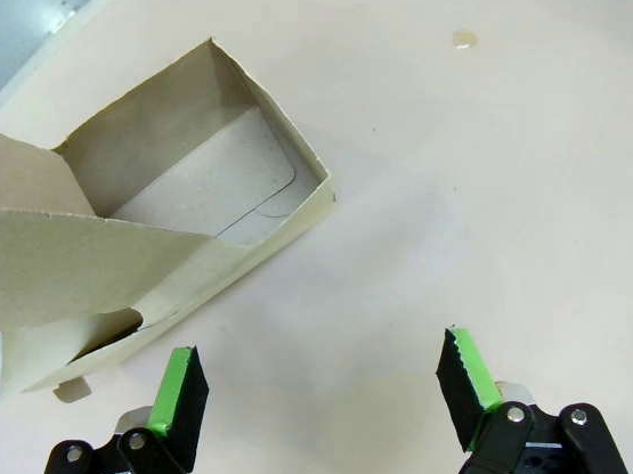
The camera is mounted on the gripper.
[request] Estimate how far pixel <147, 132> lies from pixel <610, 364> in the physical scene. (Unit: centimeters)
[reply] 31.9 cm
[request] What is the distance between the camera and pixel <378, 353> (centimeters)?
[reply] 23.4 cm
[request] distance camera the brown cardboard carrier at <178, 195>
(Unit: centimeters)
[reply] 25.4 cm
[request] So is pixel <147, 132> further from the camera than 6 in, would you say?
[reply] yes
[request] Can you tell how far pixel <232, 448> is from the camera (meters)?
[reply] 0.238 m
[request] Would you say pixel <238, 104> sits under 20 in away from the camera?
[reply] yes
